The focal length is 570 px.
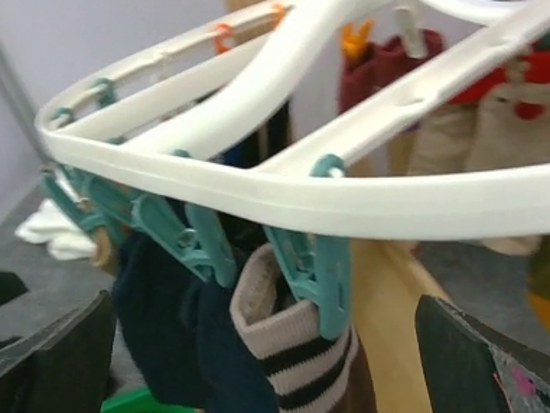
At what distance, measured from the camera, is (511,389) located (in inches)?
3.60

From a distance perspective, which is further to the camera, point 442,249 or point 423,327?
point 442,249

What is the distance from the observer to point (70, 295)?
0.803 meters

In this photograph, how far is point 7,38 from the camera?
90.7 cm

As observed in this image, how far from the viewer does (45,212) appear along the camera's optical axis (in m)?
0.878

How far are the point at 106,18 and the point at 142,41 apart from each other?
59mm

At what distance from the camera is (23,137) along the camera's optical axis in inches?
40.71

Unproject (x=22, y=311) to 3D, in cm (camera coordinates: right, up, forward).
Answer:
(-36.0, -14.9, 79.3)

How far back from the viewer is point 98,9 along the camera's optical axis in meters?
0.792

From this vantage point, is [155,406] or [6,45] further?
[6,45]

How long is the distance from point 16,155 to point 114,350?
0.489 m

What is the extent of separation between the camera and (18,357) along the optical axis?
10.0cm

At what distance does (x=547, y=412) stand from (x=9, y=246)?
934 mm

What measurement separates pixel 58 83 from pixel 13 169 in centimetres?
20.1

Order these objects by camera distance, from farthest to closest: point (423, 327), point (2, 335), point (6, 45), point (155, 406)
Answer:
point (6, 45) > point (2, 335) > point (155, 406) > point (423, 327)

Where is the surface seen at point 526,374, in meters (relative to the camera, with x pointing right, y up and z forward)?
(0.041, -0.027, 0.091)

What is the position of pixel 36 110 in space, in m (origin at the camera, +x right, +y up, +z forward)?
(-0.427, 0.171, 1.013)

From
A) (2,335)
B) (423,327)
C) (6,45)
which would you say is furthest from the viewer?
(6,45)

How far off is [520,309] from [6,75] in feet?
2.852

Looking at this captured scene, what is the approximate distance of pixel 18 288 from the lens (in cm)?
29.0

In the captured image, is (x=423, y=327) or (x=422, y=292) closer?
(x=423, y=327)

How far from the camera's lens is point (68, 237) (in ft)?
2.752

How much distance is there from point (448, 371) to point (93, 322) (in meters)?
0.082
